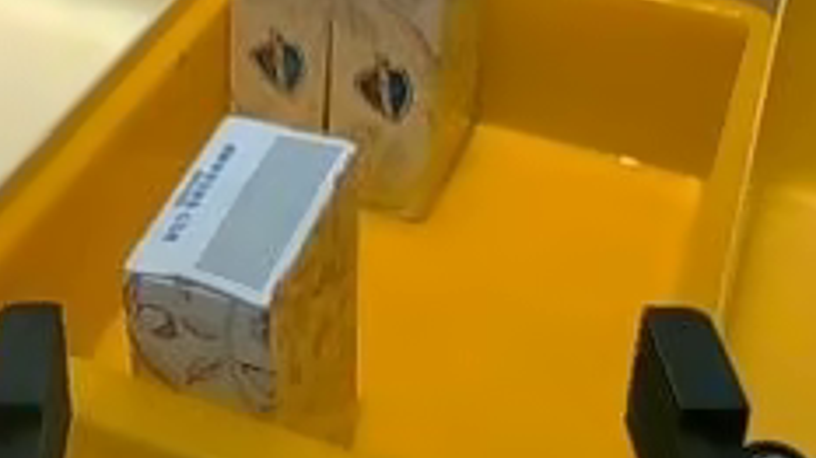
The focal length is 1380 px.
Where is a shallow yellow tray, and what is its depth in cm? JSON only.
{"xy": [663, 68], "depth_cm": 46.9}
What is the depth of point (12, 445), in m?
0.151
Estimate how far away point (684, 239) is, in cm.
45.8
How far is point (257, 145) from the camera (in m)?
0.331
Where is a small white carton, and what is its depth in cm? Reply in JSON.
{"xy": [243, 270], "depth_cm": 29.4}
